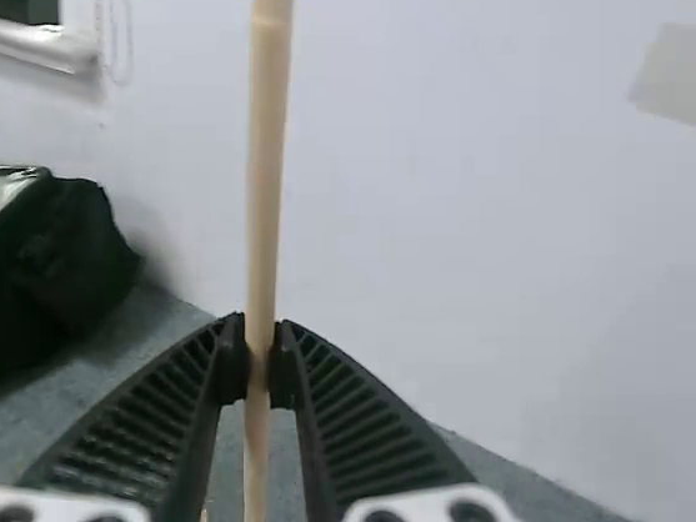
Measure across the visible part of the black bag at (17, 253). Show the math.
Actual size ≈ 21.0 cm
Edges: (17, 167), (17, 369)
Size in pixels = 369 - 167 = 202 px
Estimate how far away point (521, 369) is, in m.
0.52
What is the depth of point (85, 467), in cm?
8.0
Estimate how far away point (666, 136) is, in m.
0.41
